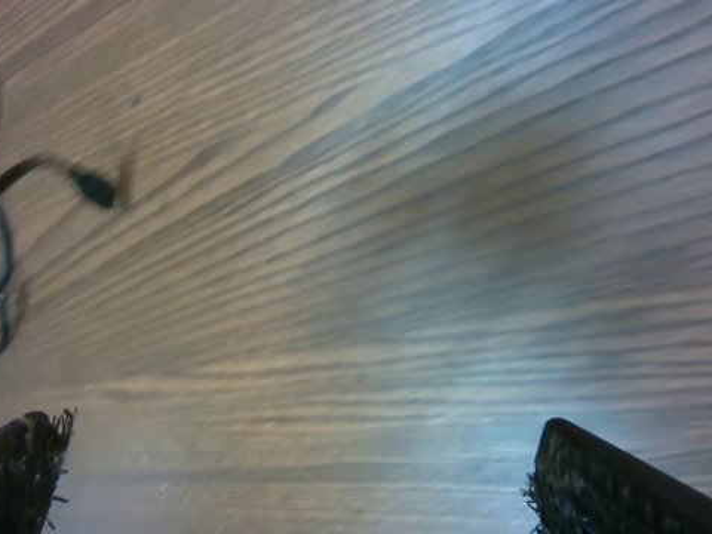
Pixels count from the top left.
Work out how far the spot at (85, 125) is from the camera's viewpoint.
26.4cm from the camera.
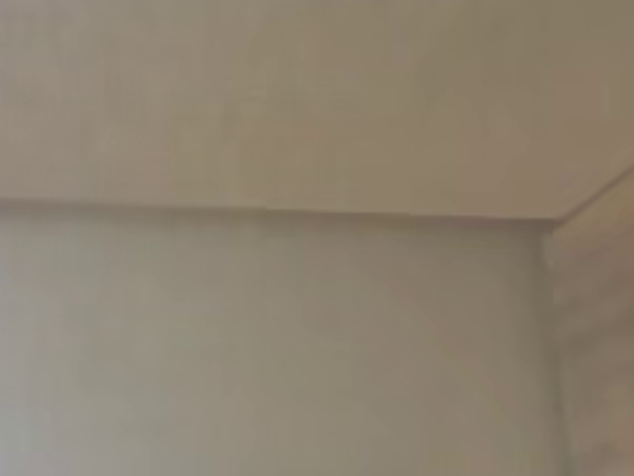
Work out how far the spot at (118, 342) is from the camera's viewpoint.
107.3cm from the camera.
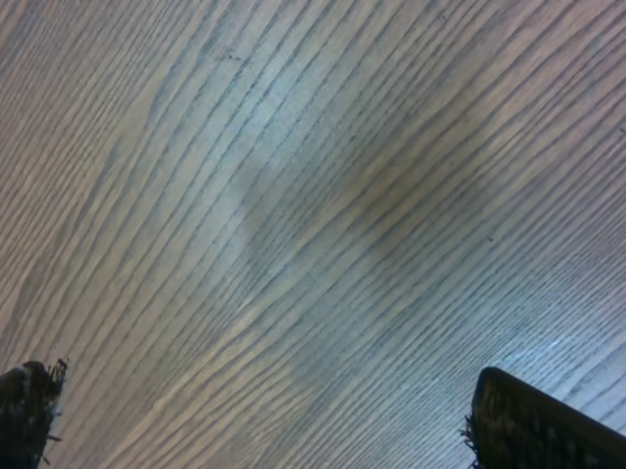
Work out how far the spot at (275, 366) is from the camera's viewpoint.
26.4cm from the camera.
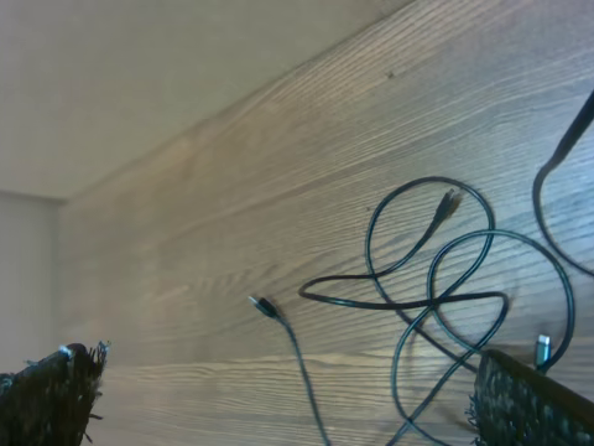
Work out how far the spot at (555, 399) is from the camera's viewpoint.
6.9cm from the camera.
